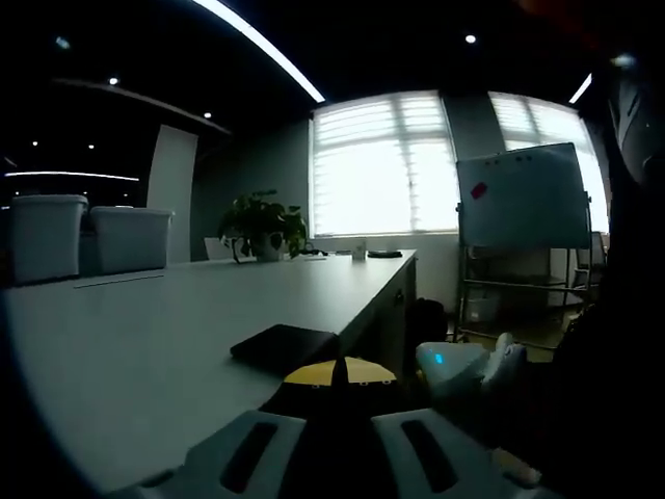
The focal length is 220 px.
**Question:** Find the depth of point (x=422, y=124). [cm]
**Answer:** 209.1cm

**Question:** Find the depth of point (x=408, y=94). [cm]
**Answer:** 212.3cm

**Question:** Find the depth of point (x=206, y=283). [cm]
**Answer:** 38.6cm

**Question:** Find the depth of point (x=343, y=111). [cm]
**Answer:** 242.1cm

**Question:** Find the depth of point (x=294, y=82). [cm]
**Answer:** 215.7cm

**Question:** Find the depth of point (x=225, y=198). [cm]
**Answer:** 308.0cm

